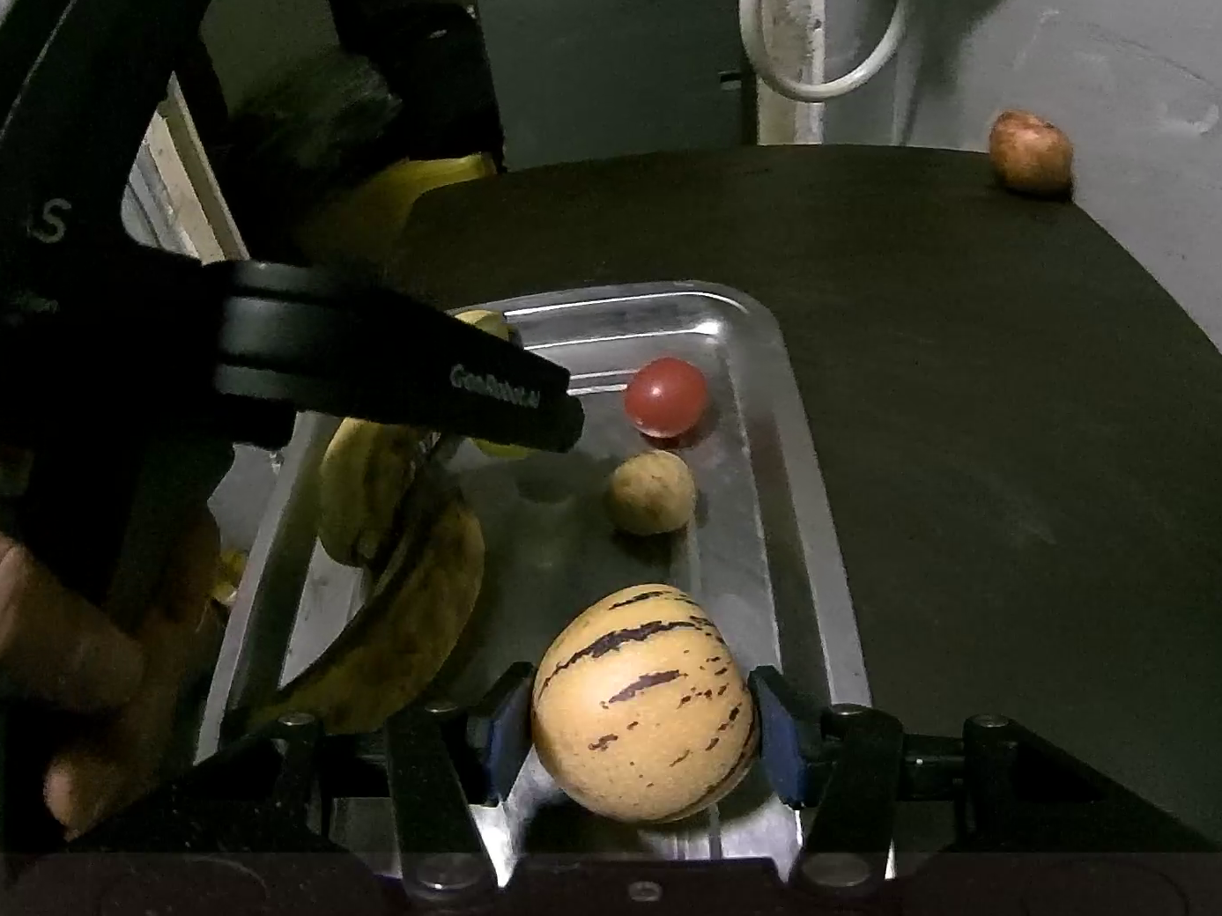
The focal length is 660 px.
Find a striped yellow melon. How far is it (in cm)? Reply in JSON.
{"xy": [644, 705], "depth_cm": 11.6}
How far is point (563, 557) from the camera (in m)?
0.226
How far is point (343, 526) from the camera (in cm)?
20.3
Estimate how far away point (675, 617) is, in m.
0.129
